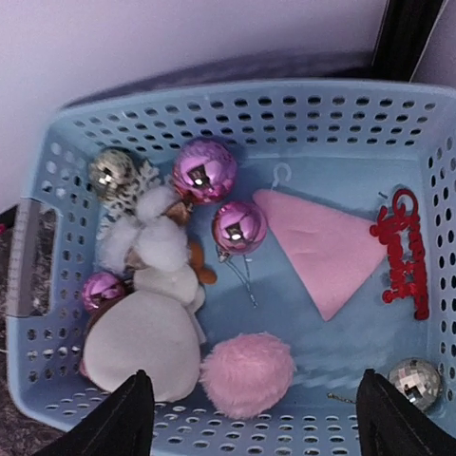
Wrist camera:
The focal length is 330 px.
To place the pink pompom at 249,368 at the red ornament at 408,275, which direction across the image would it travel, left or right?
right
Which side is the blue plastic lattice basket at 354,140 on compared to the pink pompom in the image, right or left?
right
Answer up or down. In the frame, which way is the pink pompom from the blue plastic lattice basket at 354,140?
down
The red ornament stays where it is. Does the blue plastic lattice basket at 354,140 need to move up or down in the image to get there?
down
